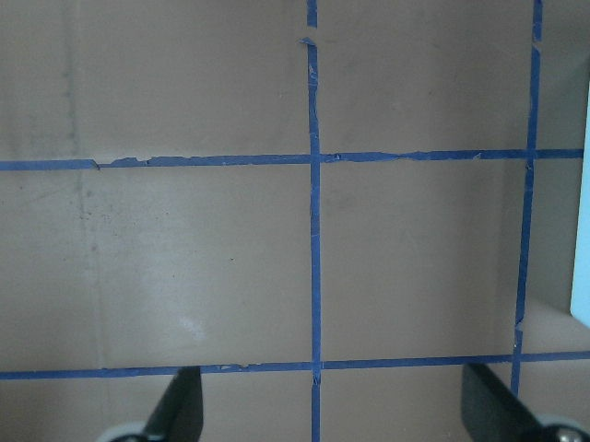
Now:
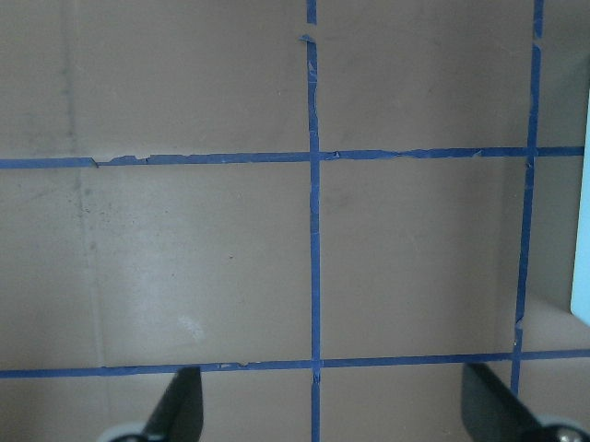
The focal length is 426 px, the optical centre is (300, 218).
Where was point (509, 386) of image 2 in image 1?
[509, 387]
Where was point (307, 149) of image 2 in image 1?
[308, 151]
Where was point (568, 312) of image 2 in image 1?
[568, 314]
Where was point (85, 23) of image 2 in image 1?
[87, 26]
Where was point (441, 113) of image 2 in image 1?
[441, 116]
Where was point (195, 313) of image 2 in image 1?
[196, 315]
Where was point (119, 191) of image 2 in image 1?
[120, 192]
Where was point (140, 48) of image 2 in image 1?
[142, 50]
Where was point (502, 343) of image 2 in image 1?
[502, 344]
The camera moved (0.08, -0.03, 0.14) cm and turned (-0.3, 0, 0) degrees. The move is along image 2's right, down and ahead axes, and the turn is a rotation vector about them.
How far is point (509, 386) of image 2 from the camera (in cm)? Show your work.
In image 1: (509, 387)
Lens distortion: small
With the camera's turn undone = (509, 387) rotated by (0.3, 0, 0) degrees = (509, 384)
Parallax in y = 384 - 386 = -2 px, too small to triangulate
Depth by eye ≈ 51.5 cm
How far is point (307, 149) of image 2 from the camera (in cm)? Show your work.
In image 1: (308, 151)
Lens distortion: small
With the camera's turn undone = (308, 151) rotated by (0.3, 0, 0) degrees = (308, 149)
Parallax in x = 308 - 307 = 1 px, too small to triangulate
Depth by eye ≈ 46.0 cm
